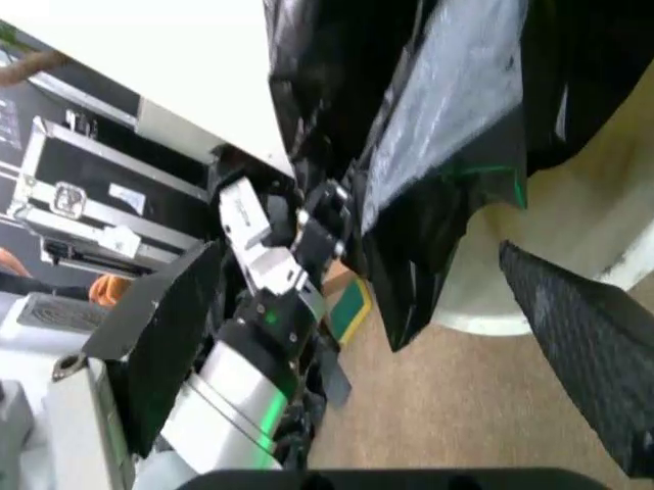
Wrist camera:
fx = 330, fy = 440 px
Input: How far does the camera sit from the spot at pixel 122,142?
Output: 47.8 inches
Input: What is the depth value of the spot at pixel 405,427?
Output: 24.0 inches
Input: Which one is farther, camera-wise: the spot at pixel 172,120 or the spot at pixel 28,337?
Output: the spot at pixel 28,337
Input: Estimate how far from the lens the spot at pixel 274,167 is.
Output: 38.3 inches
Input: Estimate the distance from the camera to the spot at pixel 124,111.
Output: 51.6 inches
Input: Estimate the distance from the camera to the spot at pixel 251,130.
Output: 32.5 inches
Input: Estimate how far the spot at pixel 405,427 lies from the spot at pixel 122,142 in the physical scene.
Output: 47.2 inches
